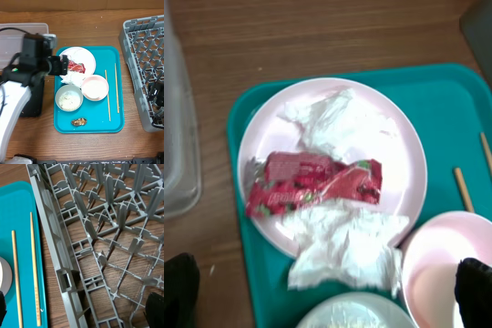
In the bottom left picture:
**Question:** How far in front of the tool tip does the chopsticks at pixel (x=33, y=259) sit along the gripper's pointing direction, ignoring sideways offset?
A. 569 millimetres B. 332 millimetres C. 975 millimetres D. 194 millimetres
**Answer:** D.

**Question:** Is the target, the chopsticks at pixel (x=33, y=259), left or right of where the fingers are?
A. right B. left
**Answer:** B.

